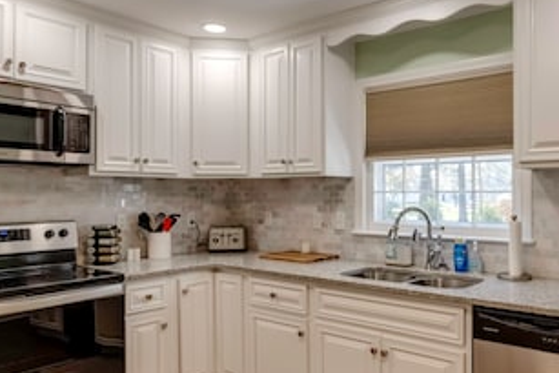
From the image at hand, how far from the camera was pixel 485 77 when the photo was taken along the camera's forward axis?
2.73 m

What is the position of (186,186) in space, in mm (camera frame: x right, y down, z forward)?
(-662, 1, 4002)

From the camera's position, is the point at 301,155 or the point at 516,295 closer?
the point at 516,295

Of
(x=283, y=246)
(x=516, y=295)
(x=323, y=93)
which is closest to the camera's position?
(x=516, y=295)

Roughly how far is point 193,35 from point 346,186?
1.50m

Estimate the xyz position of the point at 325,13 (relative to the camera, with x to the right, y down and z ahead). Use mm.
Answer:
(298, -1055, 3109)

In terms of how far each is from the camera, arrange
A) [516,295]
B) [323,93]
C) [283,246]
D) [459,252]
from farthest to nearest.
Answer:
[283,246]
[323,93]
[459,252]
[516,295]

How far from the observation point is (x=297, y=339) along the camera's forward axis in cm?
287

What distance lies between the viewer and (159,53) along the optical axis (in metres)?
3.55

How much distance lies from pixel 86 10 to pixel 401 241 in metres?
2.30

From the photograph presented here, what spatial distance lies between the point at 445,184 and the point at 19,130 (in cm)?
235

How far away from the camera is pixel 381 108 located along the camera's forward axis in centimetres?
326

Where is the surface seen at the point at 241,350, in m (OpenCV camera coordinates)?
(-0.21, 1.01, 3.21)

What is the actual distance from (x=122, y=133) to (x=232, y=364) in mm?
1589

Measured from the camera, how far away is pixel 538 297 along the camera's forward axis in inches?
79.6

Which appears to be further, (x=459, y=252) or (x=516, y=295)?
(x=459, y=252)

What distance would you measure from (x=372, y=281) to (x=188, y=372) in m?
1.39

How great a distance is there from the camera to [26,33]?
295cm

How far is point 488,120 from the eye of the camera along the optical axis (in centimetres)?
271

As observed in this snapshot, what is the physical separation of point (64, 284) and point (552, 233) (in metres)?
2.44

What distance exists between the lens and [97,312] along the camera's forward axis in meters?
2.83

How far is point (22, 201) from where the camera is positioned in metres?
3.22

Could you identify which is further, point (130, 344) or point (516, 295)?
point (130, 344)
